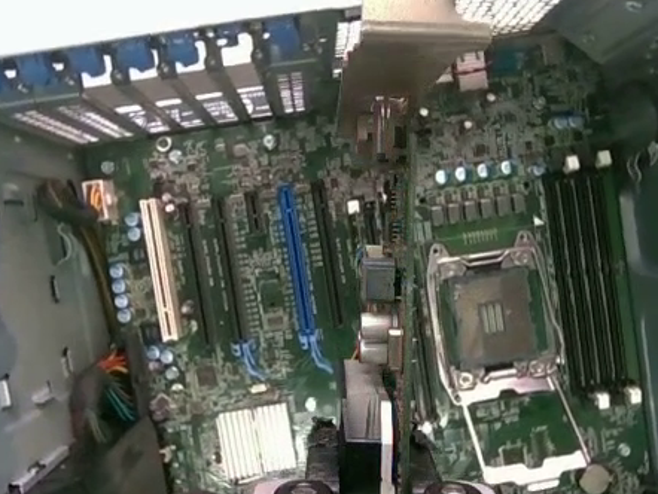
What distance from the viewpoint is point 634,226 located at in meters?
0.36

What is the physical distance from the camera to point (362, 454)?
0.13 m

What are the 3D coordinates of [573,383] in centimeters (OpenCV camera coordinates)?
(15.5, 8.6, 36.4)

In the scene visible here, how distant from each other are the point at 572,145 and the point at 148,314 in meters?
0.28

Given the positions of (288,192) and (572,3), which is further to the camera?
(288,192)

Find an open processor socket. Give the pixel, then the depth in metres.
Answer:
(490, 319), 0.365 metres

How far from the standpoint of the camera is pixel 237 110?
0.33 m

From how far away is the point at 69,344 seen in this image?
12.27 inches

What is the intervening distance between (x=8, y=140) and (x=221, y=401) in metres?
0.19

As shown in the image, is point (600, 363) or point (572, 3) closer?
point (572, 3)

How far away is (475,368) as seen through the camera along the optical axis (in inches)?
14.35

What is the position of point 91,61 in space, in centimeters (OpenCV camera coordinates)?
(-9.7, -7.6, 24.3)

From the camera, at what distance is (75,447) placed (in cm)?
29.0

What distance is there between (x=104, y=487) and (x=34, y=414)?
0.05 meters

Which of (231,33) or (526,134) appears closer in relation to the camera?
(231,33)

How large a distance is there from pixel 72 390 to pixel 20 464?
2.34 inches

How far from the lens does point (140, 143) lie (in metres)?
0.36

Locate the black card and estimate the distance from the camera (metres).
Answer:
(369,421), 0.133 metres

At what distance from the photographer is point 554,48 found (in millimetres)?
340
